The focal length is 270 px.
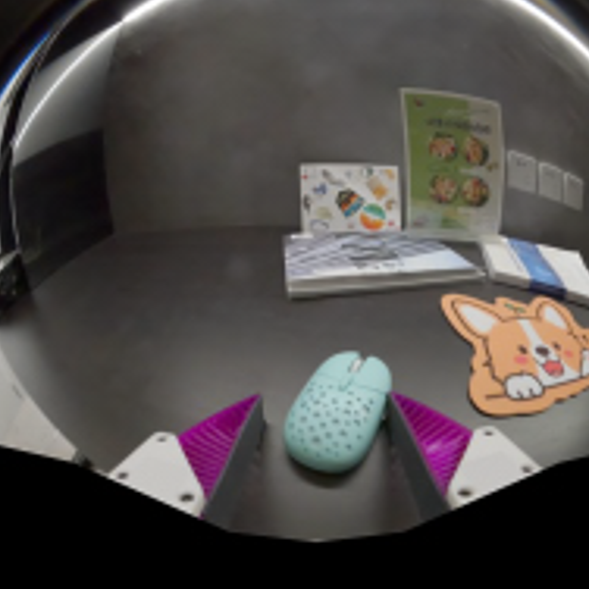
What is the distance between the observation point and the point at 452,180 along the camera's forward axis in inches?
17.06

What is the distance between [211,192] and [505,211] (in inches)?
29.01

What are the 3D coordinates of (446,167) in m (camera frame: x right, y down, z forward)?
(0.286, -0.246, 0.425)

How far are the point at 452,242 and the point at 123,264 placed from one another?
71.0 cm

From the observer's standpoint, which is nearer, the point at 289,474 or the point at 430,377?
the point at 289,474

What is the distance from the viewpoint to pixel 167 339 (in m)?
0.28

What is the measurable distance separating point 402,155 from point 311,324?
44.7cm

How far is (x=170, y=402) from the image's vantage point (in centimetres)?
20.5

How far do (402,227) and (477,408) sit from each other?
1.537ft

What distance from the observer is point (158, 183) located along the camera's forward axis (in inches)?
26.63

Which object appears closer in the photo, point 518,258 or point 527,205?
point 518,258

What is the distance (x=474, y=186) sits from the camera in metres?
0.42

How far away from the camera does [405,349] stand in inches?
9.68

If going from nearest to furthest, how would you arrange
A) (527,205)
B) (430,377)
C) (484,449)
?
(484,449) < (430,377) < (527,205)

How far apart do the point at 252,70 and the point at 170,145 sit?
29.8 centimetres

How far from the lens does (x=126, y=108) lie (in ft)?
1.89

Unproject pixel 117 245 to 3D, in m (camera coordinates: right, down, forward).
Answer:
(-0.523, -0.140, 0.670)

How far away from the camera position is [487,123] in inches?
13.72

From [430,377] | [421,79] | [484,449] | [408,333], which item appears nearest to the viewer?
[484,449]

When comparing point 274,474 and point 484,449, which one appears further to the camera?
point 274,474

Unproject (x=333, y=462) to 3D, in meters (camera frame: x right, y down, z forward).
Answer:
(0.020, 0.092, 0.129)

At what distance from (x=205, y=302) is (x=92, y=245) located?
2.267 ft

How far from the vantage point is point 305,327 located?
11.51 inches
